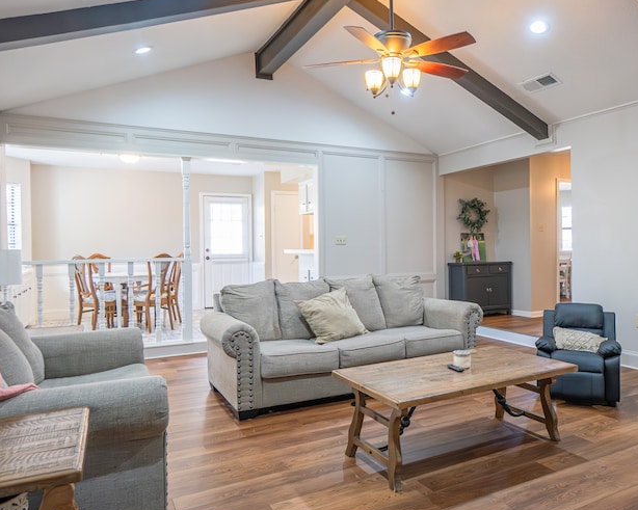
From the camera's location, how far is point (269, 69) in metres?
5.16

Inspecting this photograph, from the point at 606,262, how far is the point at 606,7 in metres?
2.39

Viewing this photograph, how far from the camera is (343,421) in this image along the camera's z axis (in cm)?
307

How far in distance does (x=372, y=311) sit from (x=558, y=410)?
64.5 inches

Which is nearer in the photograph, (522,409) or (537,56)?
(522,409)

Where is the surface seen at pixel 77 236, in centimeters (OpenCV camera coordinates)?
(-424, -33, 761)

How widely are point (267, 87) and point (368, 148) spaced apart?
157 centimetres

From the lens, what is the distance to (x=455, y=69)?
318 cm

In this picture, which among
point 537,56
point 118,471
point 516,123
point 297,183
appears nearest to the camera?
point 118,471

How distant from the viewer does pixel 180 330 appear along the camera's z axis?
19.7 feet

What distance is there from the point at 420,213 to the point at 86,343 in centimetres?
490

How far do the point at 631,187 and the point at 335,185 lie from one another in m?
3.22

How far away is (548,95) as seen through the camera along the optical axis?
4.49 metres

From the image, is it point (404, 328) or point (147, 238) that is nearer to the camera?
point (404, 328)

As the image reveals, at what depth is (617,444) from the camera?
8.73 feet

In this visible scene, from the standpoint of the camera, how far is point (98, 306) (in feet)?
18.5

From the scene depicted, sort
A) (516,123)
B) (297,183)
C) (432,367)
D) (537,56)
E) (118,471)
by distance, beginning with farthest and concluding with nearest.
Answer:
(297,183), (516,123), (537,56), (432,367), (118,471)

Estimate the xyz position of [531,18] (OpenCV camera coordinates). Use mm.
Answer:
(1754, -1955, 3622)

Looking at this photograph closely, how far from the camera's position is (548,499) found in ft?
6.86

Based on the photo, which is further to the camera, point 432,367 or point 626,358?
point 626,358

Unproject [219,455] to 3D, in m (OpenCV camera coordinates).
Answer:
(-0.59, 1.18, 2.56)

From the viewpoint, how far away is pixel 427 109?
552cm

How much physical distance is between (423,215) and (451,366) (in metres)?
4.06
